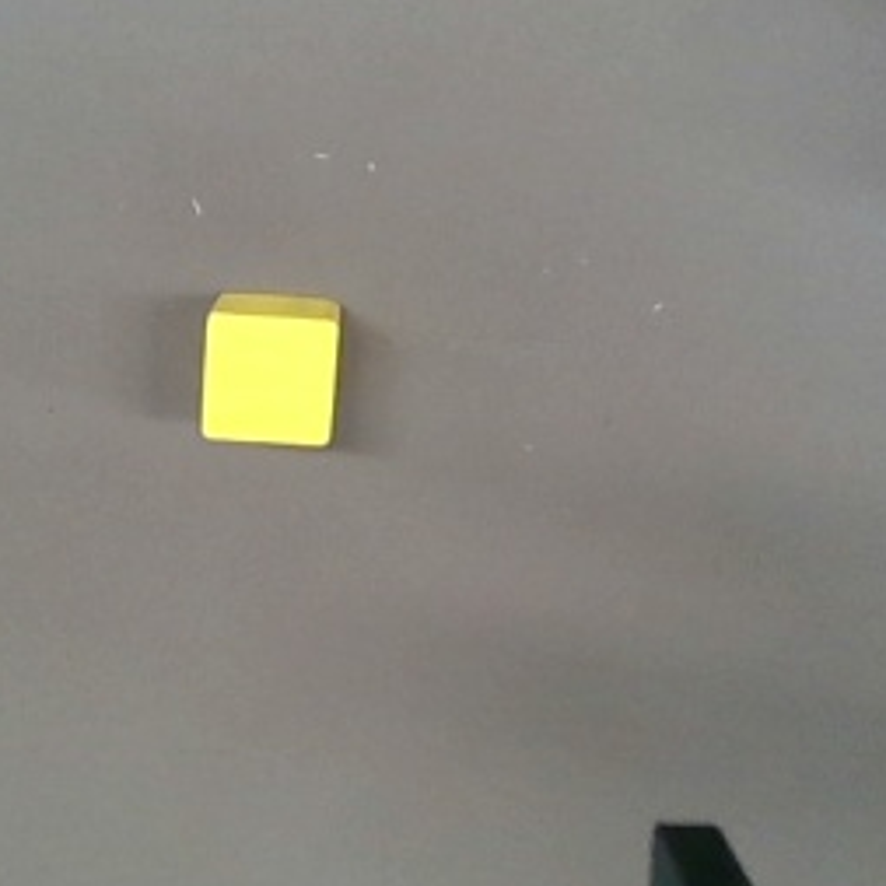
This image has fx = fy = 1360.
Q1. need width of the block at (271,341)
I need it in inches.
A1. 1.9 inches wide.

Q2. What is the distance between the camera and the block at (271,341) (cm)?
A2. 51.4 centimetres, roughly.

